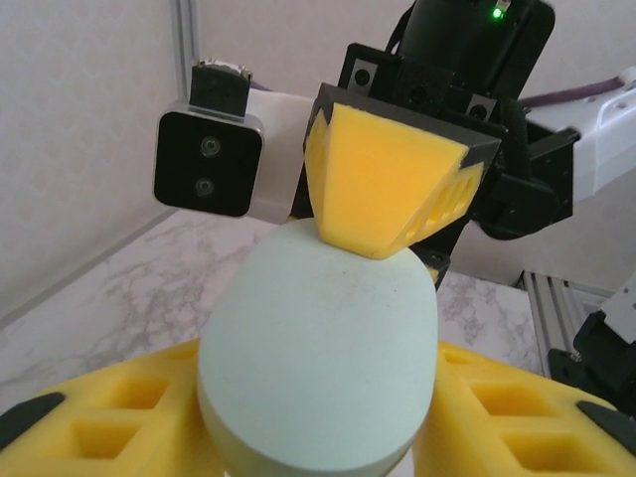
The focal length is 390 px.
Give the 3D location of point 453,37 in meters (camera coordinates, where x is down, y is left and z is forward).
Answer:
(-0.095, -0.066, 0.183)

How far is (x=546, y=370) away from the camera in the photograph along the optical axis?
1.803 ft

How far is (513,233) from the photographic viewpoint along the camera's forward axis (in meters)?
0.232

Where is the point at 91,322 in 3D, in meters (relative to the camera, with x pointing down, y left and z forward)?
(0.117, 0.311, 0.539)

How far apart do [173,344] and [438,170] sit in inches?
20.23

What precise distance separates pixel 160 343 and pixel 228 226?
0.320 metres

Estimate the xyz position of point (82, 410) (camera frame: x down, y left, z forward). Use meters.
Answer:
(0.026, 0.035, 0.059)

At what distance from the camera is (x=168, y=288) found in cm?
61.5

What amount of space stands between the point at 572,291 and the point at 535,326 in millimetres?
161

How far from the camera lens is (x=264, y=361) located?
0.061 meters

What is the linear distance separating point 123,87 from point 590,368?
30.78 inches

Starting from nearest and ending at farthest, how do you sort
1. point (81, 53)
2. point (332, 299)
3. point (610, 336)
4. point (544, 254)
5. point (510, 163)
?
point (332, 299)
point (510, 163)
point (610, 336)
point (81, 53)
point (544, 254)

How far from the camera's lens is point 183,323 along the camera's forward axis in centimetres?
55.6

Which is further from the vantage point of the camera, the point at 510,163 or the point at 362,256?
the point at 510,163

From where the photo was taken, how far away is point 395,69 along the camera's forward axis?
147 mm

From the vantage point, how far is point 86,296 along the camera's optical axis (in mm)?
582

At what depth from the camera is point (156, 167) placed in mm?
156

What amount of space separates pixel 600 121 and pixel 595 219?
0.547 m

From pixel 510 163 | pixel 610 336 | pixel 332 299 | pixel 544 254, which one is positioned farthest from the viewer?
pixel 544 254

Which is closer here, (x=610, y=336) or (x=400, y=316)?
(x=400, y=316)

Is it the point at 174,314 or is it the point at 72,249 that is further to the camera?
the point at 72,249

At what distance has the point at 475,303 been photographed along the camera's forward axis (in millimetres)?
660

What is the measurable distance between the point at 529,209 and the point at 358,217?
0.184m
